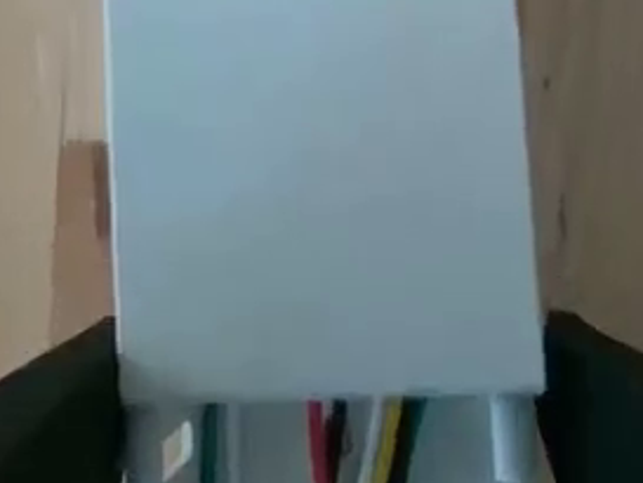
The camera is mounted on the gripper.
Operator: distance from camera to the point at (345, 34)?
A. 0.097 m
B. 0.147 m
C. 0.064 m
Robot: A. 0.097 m
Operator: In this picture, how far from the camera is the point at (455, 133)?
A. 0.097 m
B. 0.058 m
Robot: A. 0.097 m
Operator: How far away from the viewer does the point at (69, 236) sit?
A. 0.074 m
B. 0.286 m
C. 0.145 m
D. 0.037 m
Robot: C. 0.145 m
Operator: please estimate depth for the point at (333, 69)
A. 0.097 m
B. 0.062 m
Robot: A. 0.097 m
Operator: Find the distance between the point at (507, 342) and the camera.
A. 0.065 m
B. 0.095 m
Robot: B. 0.095 m
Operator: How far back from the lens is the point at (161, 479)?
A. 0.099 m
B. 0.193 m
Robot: A. 0.099 m
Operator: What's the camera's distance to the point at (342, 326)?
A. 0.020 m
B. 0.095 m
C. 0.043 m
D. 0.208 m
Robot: B. 0.095 m
